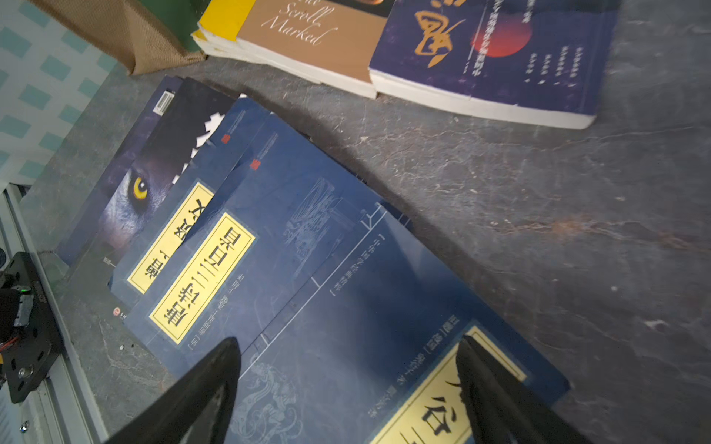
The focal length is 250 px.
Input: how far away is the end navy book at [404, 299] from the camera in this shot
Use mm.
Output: I'd say 149mm.
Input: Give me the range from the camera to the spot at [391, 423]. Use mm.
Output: I'd say 137mm.
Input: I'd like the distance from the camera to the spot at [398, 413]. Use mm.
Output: The depth is 137mm.
